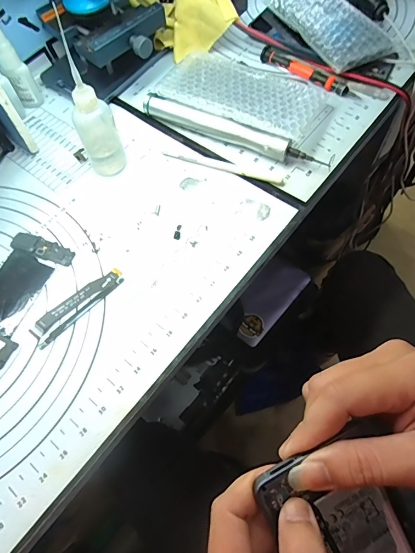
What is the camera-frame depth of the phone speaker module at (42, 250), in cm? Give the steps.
Edges: (13, 238), (73, 259)
Real size parallel to the image plane ≈ 6.1 cm
Size in pixels = √((73 − 13)² + (259 − 238)²) = 64 px
Focal length ≈ 380 px
Depth = focal length × real size / size in pixels = 380 × 6.1 / 64 = 36.2 cm
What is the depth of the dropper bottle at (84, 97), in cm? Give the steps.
Edges: (54, 2), (112, 176)
Real size parallel to the image plane ≈ 16.6 cm
Size in pixels = √((112 − 54)² + (176 − 2)²) = 183 px
Depth = focal length × real size / size in pixels = 380 × 16.6 / 183 = 34.5 cm
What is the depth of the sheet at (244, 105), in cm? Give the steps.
Edges: (174, 65), (324, 122)
Real size parallel to the image plane ≈ 17.9 cm
Size in pixels = √((324 − 174)² + (122 − 65)²) = 160 px
Depth = focal length × real size / size in pixels = 380 × 17.9 / 160 = 42.5 cm
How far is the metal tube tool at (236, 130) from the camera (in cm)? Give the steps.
Edges: (144, 102), (330, 167)
Real size parallel to the image plane ≈ 21.0 cm
Size in pixels = √((330 − 144)² + (167 − 102)²) = 197 px
Depth = focal length × real size / size in pixels = 380 × 21.0 / 197 = 40.5 cm
